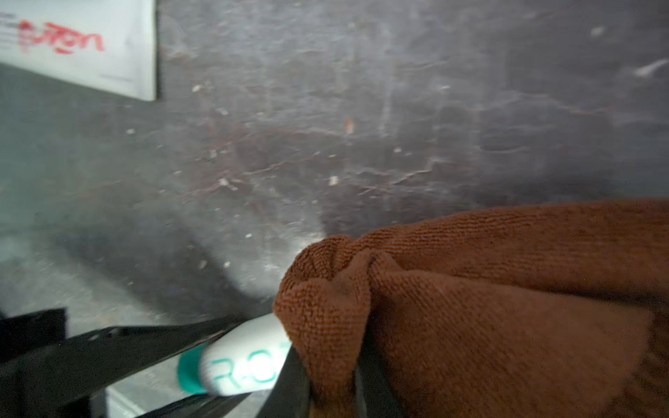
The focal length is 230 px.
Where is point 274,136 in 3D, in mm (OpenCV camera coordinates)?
(-28, -32, 119)

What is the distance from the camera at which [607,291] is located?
0.078 metres

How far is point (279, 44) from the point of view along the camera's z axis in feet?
0.360

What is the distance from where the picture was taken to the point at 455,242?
9.1cm

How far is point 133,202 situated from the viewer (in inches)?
6.19

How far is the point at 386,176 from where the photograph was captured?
0.351ft

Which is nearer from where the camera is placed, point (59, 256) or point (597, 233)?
point (597, 233)

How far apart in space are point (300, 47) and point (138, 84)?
98 mm

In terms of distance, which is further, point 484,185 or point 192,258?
point 192,258

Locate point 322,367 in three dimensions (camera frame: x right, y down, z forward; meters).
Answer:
(-0.002, 0.040, 0.061)

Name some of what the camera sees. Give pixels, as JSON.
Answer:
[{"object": "brown cloth", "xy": [488, 307]}]

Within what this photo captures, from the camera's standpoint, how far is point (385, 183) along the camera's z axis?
4.24 inches

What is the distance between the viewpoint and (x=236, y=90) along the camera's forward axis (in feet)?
0.395

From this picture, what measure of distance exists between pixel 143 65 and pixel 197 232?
9.2 centimetres

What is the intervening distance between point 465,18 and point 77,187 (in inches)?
10.08

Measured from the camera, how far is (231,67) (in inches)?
4.68

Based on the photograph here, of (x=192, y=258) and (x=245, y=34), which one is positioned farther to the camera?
(x=192, y=258)

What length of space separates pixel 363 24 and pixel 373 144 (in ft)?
0.152
